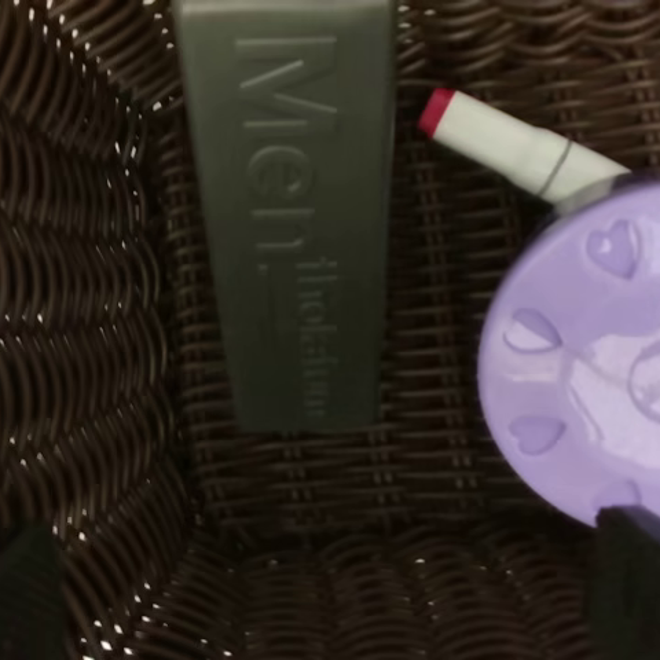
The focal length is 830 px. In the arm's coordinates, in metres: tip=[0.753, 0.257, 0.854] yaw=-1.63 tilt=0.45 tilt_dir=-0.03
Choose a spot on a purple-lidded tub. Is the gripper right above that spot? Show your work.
Purple-lidded tub: pixel (605, 351)
Spot straight below the gripper: (315, 459)
Gap right in the picture ≈ 0.057 m
Gap up in the picture ≈ 0.028 m
Picture right, in the arm's axes = (cos(yaw), sin(yaw)) = (cos(-1.63), sin(-1.63)) = (-0.059, -0.998)
Picture up, in the arm's axes = (-sin(yaw), cos(yaw)) = (0.998, -0.059)
Move = gap right × picture right + gap up × picture up = 0.057 × (-0.059, -0.998) + 0.028 × (0.998, -0.059) = (0.025, -0.059) m
New position = tip + move = (0.753, 0.257) + (0.025, -0.059) = (0.778, 0.198) m
Distance to move = √(0.025² + (-0.059)²) = 0.064 m
Lined up (within 0.02 m)? 0.064 ≥ 0.02, so no
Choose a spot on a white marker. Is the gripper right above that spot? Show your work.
White marker: pixel (542, 161)
Spot straight below the gripper: (315, 459)
Gap right in the picture ≈ 0.059 m
Gap up in the picture ≈ 0.079 m
Picture right, in the arm's axes = (cos(yaw), sin(yaw)) = (cos(-1.63), sin(-1.63)) = (-0.059, -0.998)
Picture up, in the arm's axes = (-sin(yaw), cos(yaw)) = (0.998, -0.059)
Move = gap right × picture right + gap up × picture up = 0.059 × (-0.059, -0.998) + 0.079 × (0.998, -0.059) = (0.075, -0.064) m
New position = tip + move = (0.753, 0.257) + (0.075, -0.064) = (0.828, 0.193) m
Distance to move = √(0.075² + (-0.064)²) = 0.099 m
Lined up (within 0.02 m)? 0.099 ≥ 0.02, so no
